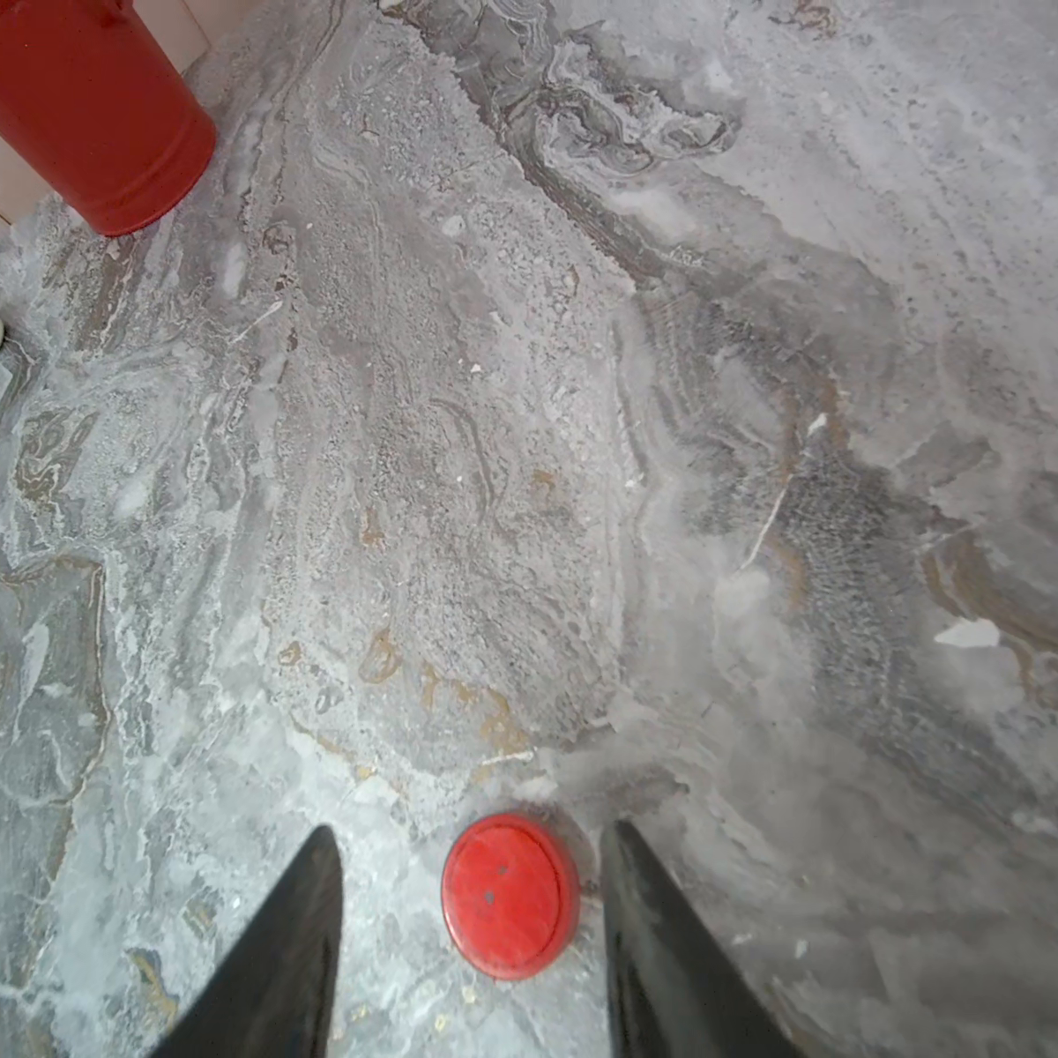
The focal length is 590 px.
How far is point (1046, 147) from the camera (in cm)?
17.8
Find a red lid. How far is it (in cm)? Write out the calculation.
Location: (507, 883)
Endpoints: (442, 897), (577, 897)
Apparent size = 577 - 442 = 135 px
Real size ≈ 3.3 cm
Depth = focal length × real size / apparent size = 590 × 3.3 / 135 = 14.4 cm
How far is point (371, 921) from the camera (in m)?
0.162
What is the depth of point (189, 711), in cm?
20.6
